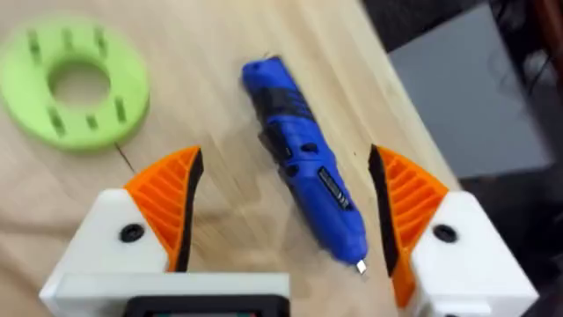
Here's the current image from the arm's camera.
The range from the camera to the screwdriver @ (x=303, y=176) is 27 centimeters.
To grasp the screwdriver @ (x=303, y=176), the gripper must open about 5 centimeters.
